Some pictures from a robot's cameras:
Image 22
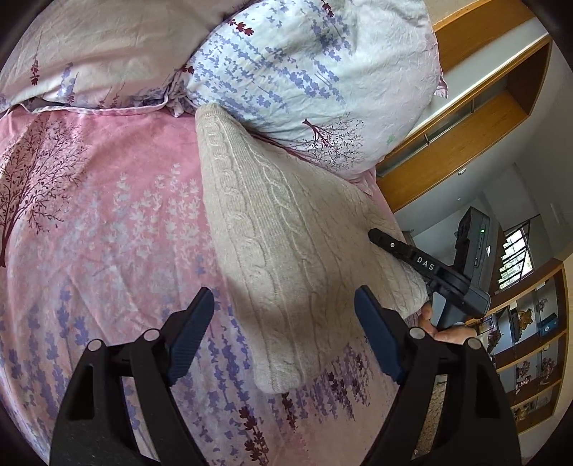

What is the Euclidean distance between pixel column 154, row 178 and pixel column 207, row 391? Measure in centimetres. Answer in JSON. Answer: {"estimate_cm": 16.1}
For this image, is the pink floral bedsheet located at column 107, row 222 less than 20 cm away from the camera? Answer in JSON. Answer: {"estimate": true}
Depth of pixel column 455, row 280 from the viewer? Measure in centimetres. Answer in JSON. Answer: {"estimate_cm": 17.4}
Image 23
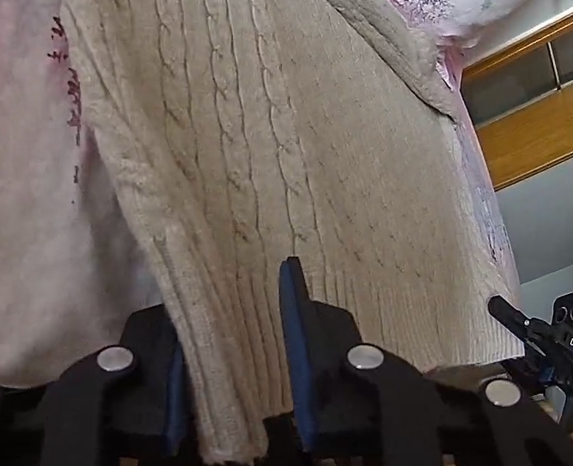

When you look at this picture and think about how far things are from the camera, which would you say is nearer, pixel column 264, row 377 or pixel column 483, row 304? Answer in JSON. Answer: {"estimate": "pixel column 264, row 377"}
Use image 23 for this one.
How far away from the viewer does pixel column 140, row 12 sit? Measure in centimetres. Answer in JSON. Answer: {"estimate_cm": 14.3}
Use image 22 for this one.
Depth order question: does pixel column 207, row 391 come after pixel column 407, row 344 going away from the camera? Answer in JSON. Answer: {"estimate": true}
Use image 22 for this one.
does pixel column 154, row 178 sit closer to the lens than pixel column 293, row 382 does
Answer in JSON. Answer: {"estimate": false}
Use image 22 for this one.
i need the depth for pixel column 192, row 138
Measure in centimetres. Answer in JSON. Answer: {"estimate_cm": 19.9}
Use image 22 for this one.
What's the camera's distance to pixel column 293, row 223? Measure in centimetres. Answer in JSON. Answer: {"estimate_cm": 16.4}
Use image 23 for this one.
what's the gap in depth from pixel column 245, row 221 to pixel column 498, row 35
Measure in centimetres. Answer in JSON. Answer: {"estimate_cm": 73.6}
